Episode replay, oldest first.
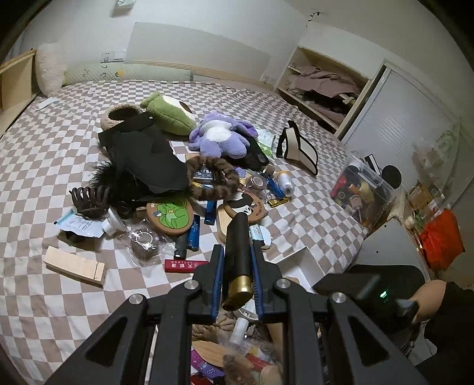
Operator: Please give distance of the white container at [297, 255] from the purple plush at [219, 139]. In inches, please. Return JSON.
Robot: {"result_in": 14.6}
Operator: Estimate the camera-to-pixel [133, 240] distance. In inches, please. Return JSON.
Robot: {"result_in": 10.5}
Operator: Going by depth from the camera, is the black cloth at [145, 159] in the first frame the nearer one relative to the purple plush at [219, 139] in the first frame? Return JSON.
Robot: {"result": true}
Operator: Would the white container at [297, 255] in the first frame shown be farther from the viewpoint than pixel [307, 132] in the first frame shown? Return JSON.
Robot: {"result": false}
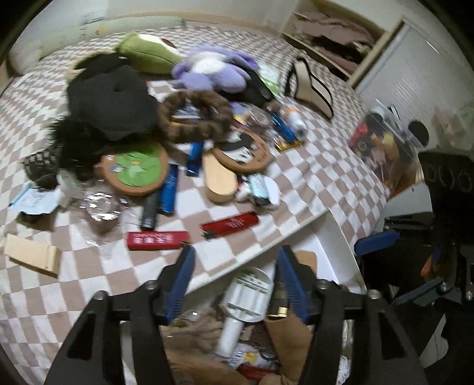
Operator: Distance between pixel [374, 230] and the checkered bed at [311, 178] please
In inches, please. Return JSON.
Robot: {"result_in": 9.2}
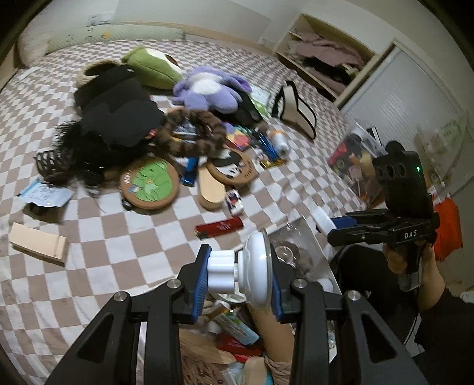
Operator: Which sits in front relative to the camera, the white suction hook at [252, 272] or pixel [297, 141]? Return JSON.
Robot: {"result": "white suction hook at [252, 272]"}
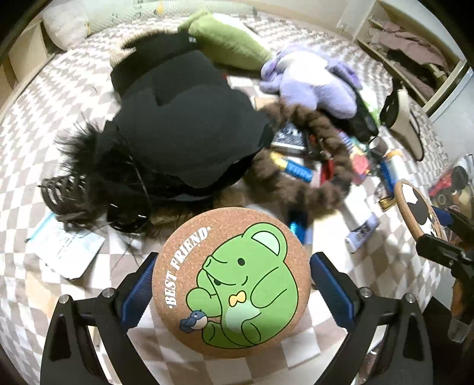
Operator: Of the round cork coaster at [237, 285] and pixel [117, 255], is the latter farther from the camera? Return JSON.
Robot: {"result": true}
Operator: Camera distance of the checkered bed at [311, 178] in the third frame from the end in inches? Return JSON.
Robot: {"result_in": 13.3}
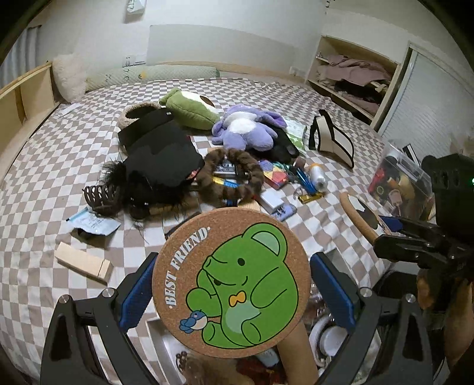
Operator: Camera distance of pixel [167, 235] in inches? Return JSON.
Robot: {"result_in": 11.6}
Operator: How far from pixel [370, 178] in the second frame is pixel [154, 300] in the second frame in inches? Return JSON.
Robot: {"result_in": 22.8}
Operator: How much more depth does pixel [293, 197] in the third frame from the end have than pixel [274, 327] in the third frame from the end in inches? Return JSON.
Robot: {"result_in": 8.5}
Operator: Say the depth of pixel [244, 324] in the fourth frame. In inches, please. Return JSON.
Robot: {"result_in": 3.5}
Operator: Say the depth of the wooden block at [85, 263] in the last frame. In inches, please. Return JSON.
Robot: {"result_in": 8.0}
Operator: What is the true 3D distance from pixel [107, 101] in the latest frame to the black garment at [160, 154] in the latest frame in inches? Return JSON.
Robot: {"result_in": 26.9}
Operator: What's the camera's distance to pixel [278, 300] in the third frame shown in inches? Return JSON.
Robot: {"result_in": 2.7}
